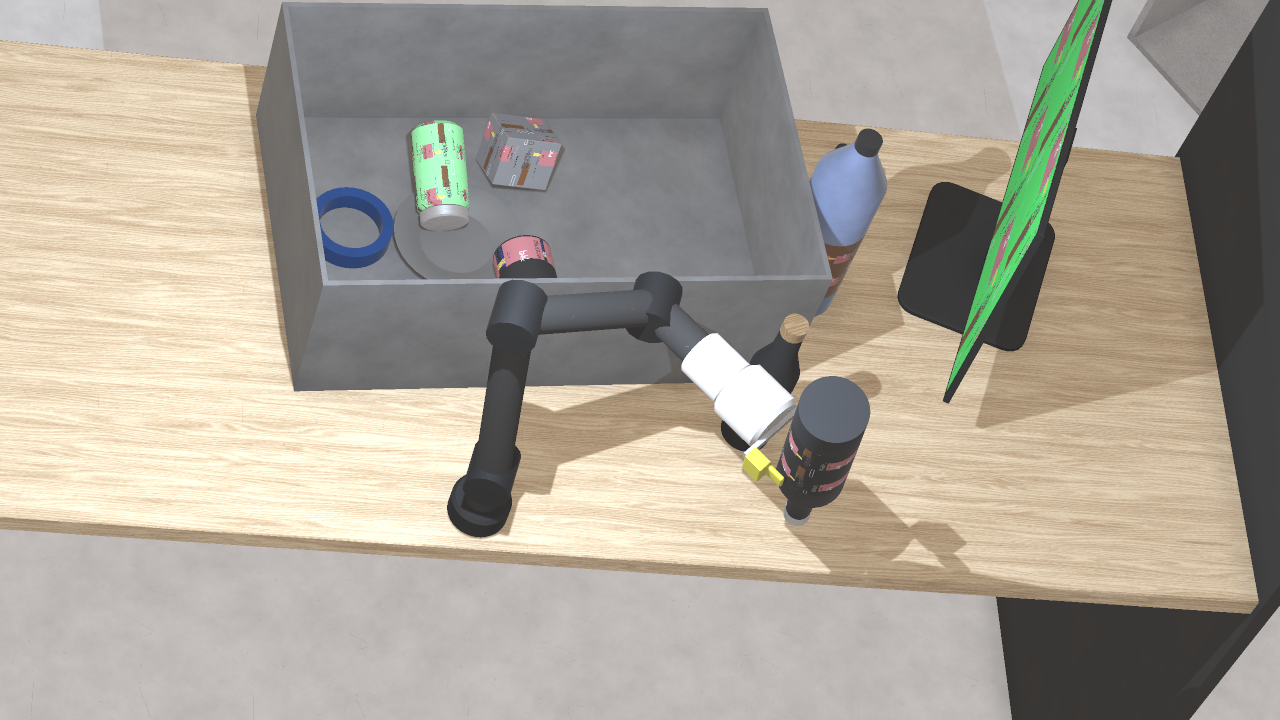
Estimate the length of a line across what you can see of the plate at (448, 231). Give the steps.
Actual span ≈ 15.6 cm
Opposite edges: (394, 231), (521, 231)
Span in the image = 521 − 394 = 127 px
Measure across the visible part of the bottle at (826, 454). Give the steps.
Actual span ≈ 7.4 cm
Opposite edges: (785, 440), (851, 463)
Span in the image = √((851 − 785)² + (463 − 440)²) = 70 px
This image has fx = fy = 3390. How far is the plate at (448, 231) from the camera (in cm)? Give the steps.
Distance = focal length × actual span ÷ span in the image = 3390 × 15.6 ÷ 127 = 416.4 cm
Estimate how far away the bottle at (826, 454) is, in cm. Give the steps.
Distance = focal length × actual span ÷ span in the image = 3390 × 7.4 ÷ 70 = 358.4 cm
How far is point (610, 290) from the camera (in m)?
3.865
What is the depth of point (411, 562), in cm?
482.2
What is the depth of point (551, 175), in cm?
419.0
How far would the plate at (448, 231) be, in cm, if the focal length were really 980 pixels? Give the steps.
Distance = focal length × actual span ÷ span in the image = 980 × 15.6 ÷ 127 = 120.4 cm
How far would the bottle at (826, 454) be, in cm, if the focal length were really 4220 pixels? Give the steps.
Distance = focal length × actual span ÷ span in the image = 4220 × 7.4 ÷ 70 = 446.1 cm
